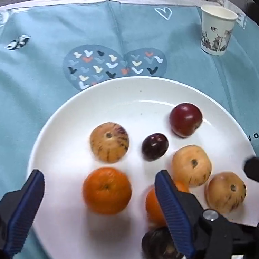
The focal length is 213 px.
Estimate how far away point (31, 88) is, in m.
0.292
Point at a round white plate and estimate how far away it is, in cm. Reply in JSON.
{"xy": [64, 119], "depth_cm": 23.4}
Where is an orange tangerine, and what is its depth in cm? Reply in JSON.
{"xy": [107, 191], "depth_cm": 17.4}
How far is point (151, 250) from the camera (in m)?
0.156
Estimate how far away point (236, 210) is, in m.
0.185
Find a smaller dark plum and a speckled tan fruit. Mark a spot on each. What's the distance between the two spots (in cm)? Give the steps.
Smaller dark plum: at (154, 146), depth ≈ 21.4 cm
Speckled tan fruit: at (108, 142), depth ≈ 20.7 cm
Gap across the image ≈ 4.9 cm
Depth gap = 21.4 - 20.7 = 0.7 cm
Distance = √(gap across the image² + depth gap²) = √(4.9² + 0.7²) = 4.9 cm
